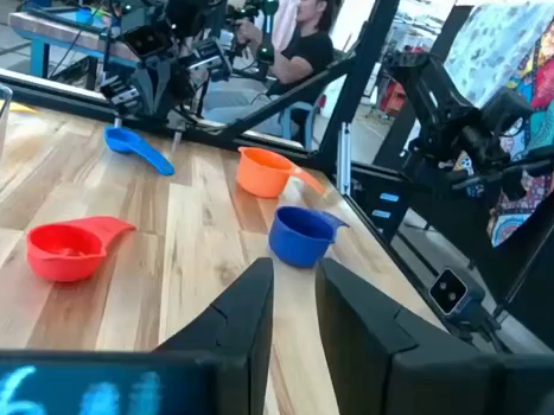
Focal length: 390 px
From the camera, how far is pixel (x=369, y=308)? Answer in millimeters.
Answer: 75 mm
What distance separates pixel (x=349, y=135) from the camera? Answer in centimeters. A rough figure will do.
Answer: 80 cm
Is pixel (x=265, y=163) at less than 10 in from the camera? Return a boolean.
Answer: false
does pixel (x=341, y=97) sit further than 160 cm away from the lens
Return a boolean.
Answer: false
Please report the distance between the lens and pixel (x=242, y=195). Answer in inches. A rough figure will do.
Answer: 23 in
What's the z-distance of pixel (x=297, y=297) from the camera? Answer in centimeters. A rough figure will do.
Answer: 40 cm
